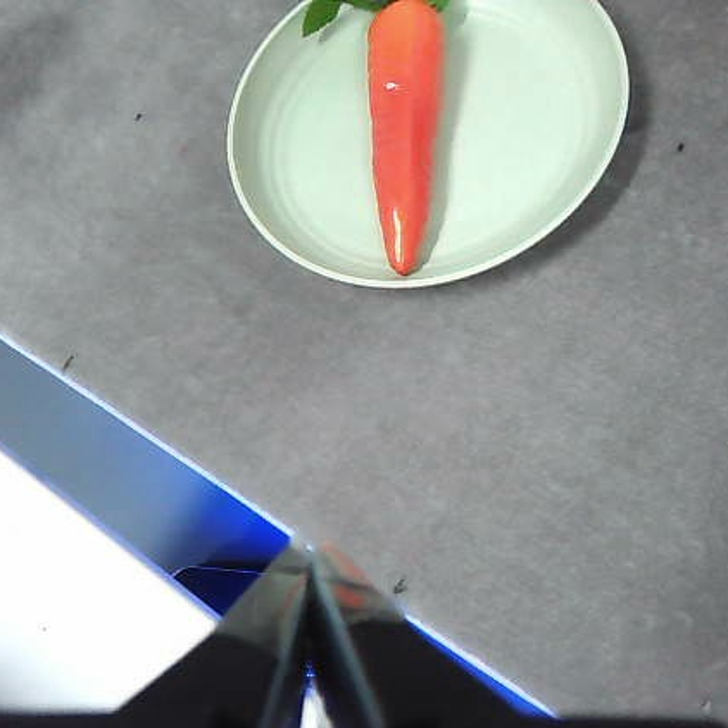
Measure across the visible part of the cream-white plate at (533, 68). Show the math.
Physical size ~ 19.6 cm
Edges: (228, 144), (616, 144)
Apparent size = 616 - 228 = 388 px
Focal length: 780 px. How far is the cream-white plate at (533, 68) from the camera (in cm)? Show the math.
Distance = focal length * physical size / apparent size = 780 * 19.6 / 388 = 39.4 cm
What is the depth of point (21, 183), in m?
0.475
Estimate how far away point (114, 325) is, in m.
0.427
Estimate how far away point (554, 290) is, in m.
0.368
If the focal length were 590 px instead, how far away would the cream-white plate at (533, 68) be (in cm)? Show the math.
Distance = focal length * physical size / apparent size = 590 * 19.6 / 388 = 29.8 cm
